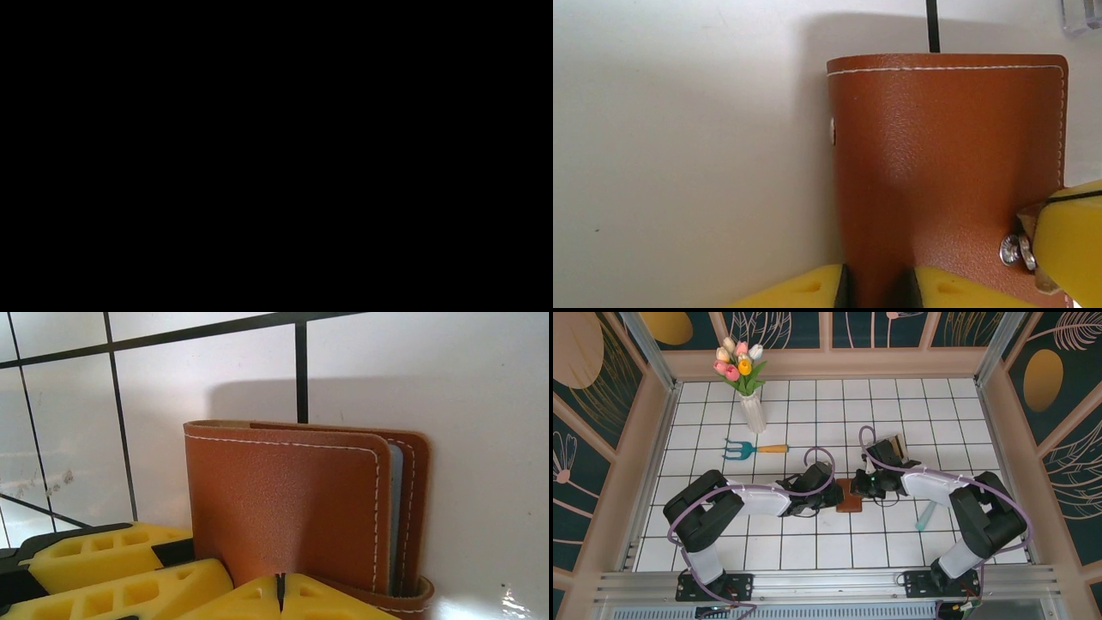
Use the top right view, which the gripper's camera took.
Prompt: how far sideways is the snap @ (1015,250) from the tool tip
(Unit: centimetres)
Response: Close to 3.5 centimetres right.

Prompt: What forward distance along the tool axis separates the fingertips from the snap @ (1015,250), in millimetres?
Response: It's 11 millimetres.

